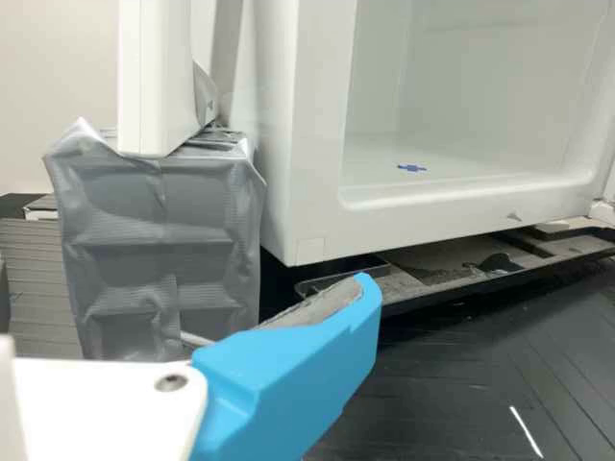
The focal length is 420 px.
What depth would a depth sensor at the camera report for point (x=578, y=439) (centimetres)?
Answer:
That's 18.9 centimeters.
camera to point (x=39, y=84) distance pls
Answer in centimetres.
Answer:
Roughly 81.6 centimeters from the viewpoint.
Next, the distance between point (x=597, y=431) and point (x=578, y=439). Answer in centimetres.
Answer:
approx 1.3 centimeters
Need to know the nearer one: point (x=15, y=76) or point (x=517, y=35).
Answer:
The closer one is point (x=517, y=35).
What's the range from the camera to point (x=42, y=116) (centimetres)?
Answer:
It's roughly 83.6 centimeters from the lens.
